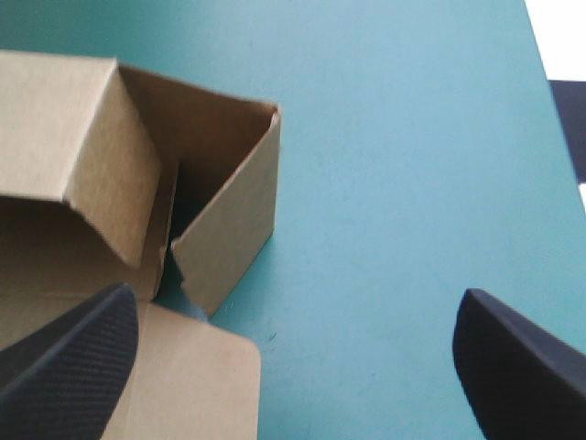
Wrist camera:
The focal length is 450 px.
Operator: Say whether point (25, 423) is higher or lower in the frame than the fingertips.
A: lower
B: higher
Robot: A
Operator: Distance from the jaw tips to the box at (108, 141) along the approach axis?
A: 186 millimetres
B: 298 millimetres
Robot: A
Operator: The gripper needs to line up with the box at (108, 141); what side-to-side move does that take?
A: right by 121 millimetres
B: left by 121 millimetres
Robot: B
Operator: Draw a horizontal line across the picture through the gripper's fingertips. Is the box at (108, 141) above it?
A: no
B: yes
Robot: B
